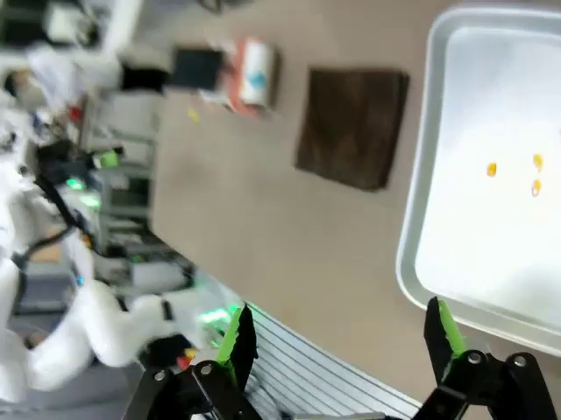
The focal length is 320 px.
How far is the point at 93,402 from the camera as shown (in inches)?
111.52

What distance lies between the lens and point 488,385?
73mm

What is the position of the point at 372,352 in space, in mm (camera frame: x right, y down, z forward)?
(133, 182, 398)

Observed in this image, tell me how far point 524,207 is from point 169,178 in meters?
0.78

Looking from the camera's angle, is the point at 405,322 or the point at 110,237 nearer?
the point at 405,322

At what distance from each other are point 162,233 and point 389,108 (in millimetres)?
685

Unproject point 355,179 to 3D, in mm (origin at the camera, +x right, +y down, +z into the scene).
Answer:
(104, -52, 407)

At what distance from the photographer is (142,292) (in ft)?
7.37

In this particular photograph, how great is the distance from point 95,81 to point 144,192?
3.032ft

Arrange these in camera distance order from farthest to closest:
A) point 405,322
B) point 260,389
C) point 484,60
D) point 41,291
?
point 41,291 → point 260,389 → point 405,322 → point 484,60

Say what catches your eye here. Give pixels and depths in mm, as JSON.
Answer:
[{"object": "silver metal tray", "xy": [473, 246], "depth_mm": 308}]

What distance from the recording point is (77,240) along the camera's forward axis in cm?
214.6

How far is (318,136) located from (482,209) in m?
0.25

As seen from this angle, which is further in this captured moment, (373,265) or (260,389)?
(260,389)

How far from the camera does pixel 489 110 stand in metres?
0.29

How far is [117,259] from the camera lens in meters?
2.07

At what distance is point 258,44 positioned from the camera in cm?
48.2

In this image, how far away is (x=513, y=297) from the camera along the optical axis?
270 mm
